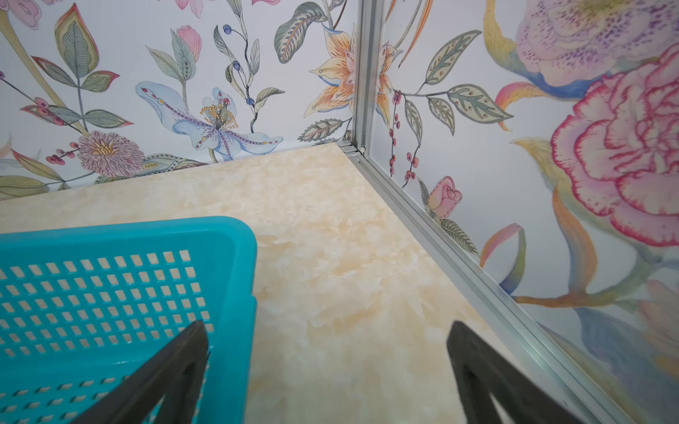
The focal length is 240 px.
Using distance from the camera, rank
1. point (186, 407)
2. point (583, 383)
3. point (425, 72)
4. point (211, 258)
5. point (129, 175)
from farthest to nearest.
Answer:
point (129, 175)
point (425, 72)
point (583, 383)
point (211, 258)
point (186, 407)

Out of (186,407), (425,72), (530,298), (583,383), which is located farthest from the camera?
(425,72)

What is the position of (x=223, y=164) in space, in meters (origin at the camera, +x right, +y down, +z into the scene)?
(-0.197, -0.066, 0.433)

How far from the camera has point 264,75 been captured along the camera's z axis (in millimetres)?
427

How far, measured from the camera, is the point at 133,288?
0.554ft

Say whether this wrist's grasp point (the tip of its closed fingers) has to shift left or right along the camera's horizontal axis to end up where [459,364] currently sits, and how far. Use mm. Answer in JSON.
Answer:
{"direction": "right", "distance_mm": 48}

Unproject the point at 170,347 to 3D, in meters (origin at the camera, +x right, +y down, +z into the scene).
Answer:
(-0.050, 0.042, 0.074)

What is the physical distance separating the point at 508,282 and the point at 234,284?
32.7 cm

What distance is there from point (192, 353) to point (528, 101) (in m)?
0.321

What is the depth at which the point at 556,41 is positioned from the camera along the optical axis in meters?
0.206

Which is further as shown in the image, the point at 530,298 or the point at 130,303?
the point at 530,298

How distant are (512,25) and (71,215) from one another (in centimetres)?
57.8

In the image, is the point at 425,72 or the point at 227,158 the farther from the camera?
the point at 227,158

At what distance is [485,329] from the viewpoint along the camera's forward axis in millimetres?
211

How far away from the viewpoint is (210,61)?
1.273 feet

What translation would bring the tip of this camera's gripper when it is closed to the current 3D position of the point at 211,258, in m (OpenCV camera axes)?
(-0.083, -0.016, 0.068)

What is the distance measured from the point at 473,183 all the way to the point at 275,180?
0.964 ft

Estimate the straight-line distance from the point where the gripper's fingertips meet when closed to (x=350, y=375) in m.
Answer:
0.116

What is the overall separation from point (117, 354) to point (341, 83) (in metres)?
0.490

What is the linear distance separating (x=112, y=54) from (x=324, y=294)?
43.3 centimetres

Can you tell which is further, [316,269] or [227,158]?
[227,158]

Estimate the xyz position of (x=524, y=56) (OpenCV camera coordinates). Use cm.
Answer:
(18.8, -13.3, 23.0)

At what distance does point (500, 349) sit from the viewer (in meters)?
0.198

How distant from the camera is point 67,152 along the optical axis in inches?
14.99

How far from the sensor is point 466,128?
306mm

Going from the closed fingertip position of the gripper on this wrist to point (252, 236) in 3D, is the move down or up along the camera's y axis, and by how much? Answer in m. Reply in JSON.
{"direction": "up", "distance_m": 0.032}

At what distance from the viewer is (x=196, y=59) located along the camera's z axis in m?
0.381
